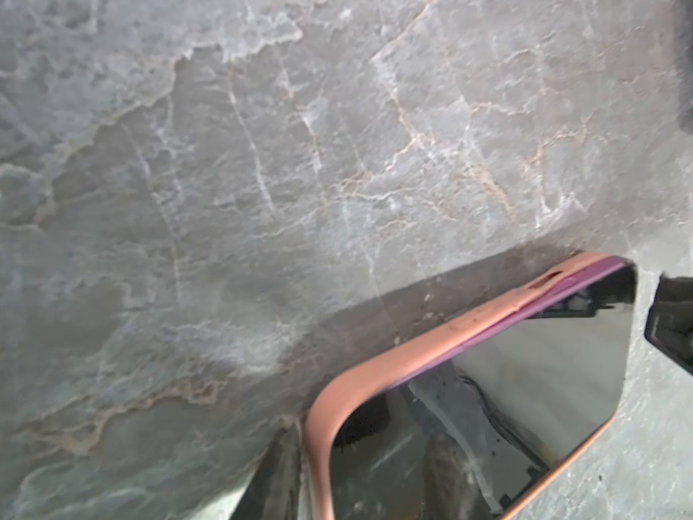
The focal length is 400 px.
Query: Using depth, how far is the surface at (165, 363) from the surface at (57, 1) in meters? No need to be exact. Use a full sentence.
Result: The direct distance between the surface at (165, 363) and the surface at (57, 1) works out to 0.07 m.
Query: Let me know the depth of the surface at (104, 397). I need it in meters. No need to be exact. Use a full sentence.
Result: The photo places the surface at (104, 397) at a depth of 0.09 m.
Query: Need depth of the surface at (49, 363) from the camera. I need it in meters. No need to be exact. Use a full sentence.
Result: The surface at (49, 363) lies at roughly 0.08 m from the camera.
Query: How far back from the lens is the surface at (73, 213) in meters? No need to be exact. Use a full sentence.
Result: Seen from the camera, the surface at (73, 213) lies at a depth of 0.08 m.
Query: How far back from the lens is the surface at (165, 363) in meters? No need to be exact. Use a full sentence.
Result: From the lens, the surface at (165, 363) is about 0.09 m away.
